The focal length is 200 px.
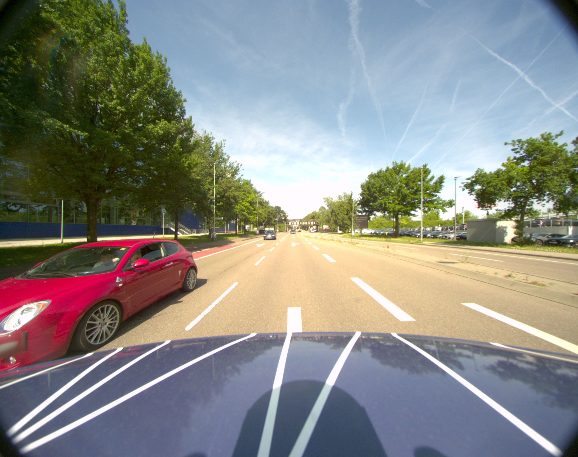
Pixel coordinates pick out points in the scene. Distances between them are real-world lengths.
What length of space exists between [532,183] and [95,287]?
26426 millimetres

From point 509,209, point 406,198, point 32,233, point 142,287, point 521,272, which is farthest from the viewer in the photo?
point 406,198

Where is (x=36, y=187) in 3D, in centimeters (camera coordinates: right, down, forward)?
(-1757, -296, 1404)

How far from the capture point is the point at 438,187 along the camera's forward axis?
32.4 m

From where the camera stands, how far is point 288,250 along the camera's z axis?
53.4 feet

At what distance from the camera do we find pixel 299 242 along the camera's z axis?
2492cm

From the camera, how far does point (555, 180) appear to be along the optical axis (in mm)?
13889

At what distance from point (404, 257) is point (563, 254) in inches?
498

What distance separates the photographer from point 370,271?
771 cm

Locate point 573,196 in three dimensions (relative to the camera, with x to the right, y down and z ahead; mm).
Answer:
(18662, -2245, 13355)

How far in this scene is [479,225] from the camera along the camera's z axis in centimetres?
2312

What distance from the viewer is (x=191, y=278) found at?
5400 millimetres

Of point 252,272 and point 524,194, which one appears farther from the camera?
point 524,194

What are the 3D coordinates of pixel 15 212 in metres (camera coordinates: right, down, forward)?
(-39.10, -2.59, 28.84)

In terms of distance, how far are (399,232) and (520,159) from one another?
22.1 metres

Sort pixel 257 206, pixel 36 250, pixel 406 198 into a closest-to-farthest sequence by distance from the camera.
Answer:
pixel 36 250 < pixel 406 198 < pixel 257 206

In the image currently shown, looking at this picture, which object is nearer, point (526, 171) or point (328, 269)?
point (328, 269)

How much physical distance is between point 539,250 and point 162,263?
23.6m

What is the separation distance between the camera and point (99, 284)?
122 inches

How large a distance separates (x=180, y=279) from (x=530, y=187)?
74.2 ft

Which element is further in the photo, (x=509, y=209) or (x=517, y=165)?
(x=509, y=209)

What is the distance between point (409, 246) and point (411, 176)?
1794 cm

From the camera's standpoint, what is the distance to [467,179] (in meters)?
17.9
